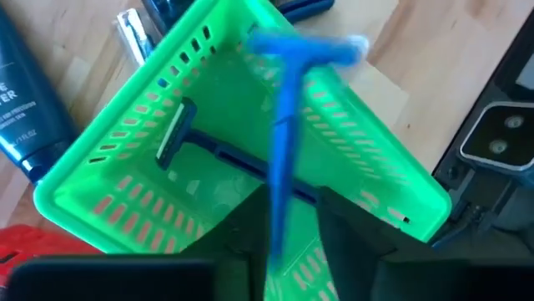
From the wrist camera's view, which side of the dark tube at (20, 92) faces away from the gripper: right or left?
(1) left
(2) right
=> (1)
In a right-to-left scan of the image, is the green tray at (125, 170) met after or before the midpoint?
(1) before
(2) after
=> (2)
